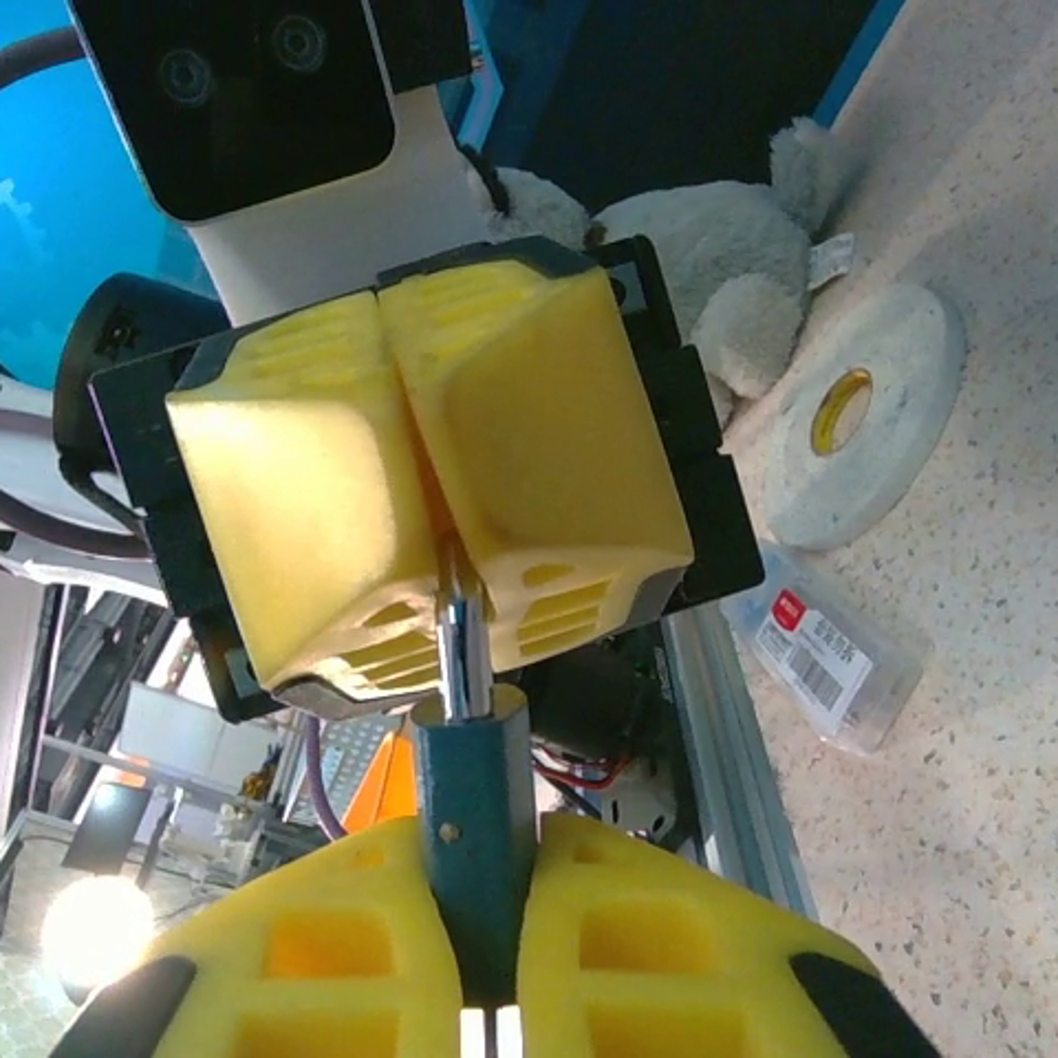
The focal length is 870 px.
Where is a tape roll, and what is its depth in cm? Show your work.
Location: (858, 428)
Edges: (786, 542), (937, 299)
Span in the image = √((937 - 786)² + (542 - 299)²) = 286 px
True span ≈ 11.7 cm
Depth = focal length · true span / span in the image = 870 · 11.7 / 286 = 35.6 cm
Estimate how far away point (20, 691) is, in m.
4.458
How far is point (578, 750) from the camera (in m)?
0.458
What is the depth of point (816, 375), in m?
0.419
